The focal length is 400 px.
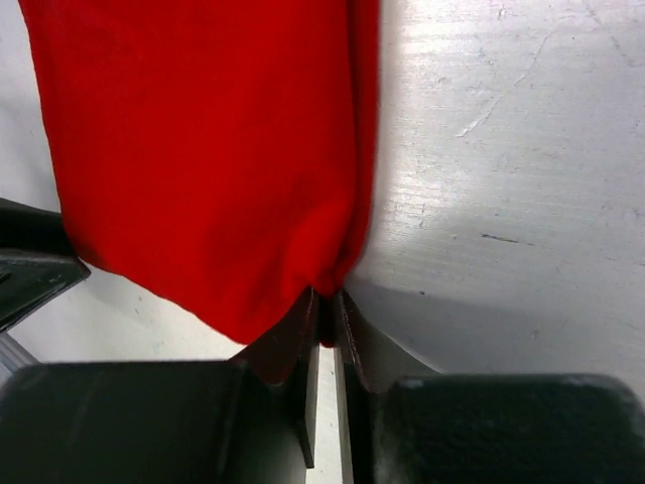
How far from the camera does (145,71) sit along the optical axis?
0.164 m

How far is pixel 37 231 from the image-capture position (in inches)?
9.45

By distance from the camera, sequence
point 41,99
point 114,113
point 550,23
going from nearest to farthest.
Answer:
point 550,23 → point 114,113 → point 41,99

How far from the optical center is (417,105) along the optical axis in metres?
0.111

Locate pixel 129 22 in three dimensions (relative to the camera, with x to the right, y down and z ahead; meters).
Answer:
(-0.082, -0.092, 0.160)

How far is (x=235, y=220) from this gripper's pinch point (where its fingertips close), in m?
0.047

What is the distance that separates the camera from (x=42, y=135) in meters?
0.266

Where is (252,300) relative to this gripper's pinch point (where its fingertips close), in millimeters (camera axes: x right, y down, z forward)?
(-31, 4, 18)

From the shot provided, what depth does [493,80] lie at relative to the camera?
0.098 meters

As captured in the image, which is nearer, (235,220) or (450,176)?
(450,176)

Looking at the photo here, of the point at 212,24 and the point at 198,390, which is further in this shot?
the point at 212,24

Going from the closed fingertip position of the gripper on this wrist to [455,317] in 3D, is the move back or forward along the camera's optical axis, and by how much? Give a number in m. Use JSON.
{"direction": "back", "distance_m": 0.023}

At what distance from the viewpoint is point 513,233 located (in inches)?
4.23

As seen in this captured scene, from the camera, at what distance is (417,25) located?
104 mm

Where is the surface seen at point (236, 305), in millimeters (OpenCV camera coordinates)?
(-41, 25, 173)

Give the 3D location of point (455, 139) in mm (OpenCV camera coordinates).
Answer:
(34, -30, 108)

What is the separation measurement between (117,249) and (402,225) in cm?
17.0

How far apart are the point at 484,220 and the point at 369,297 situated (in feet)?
0.168

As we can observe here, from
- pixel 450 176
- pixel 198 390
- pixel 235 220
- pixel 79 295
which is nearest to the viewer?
pixel 198 390

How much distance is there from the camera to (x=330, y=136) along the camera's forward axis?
0.123m

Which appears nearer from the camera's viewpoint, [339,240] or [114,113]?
[339,240]

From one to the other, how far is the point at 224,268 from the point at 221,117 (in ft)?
0.205

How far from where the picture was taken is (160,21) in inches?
5.88

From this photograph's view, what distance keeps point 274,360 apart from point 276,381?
1.5 centimetres

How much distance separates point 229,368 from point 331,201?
9.7 centimetres

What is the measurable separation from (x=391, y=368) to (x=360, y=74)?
3.28 inches

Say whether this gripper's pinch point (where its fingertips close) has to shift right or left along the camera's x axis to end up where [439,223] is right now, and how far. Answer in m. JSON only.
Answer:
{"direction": "right", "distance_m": 0.034}
